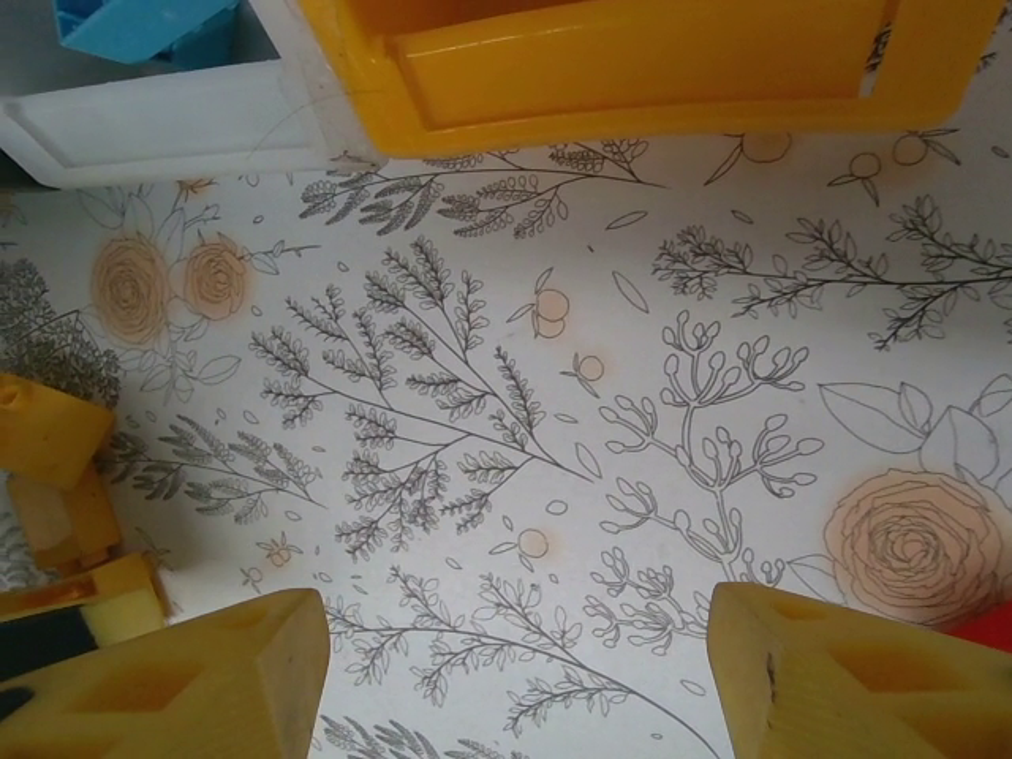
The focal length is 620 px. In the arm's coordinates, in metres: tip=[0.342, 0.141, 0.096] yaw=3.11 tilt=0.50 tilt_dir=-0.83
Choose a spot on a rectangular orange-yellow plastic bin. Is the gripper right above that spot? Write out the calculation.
Rectangular orange-yellow plastic bin: pixel (445, 78)
Spot straight below the gripper: (621, 482)
Gap right in the picture ≈ -0.028 m
Gap up in the picture ≈ 0.095 m
Picture right, in the arm's axes = (cos(yaw), sin(yaw)) = (cos(3.11), sin(3.11)) = (-1.000, 0.032)
Picture up, in the arm's axes = (-sin(yaw), cos(yaw)) = (-0.032, -1.000)
Move = gap right × picture right + gap up × picture up = -0.028 × (-1.000, 0.032) + 0.095 × (-0.032, -1.000) = (0.025, -0.096) m
Target = tip + move = (0.342, 0.141) + (0.025, -0.096) = (0.367, 0.045) m
Length of the move = √(0.025² + (-0.096)²) = 0.099 m
Lined up (within 0.02 m)? 0.099 ≥ 0.02, so no
